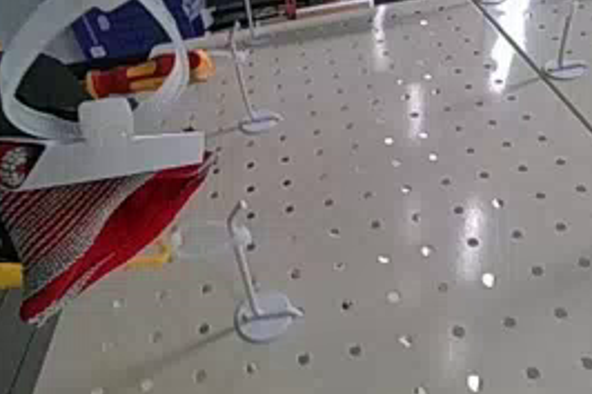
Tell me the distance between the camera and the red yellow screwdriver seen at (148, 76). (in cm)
About 39.0 cm.
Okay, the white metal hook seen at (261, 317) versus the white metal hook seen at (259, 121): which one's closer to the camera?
The white metal hook seen at (261, 317).
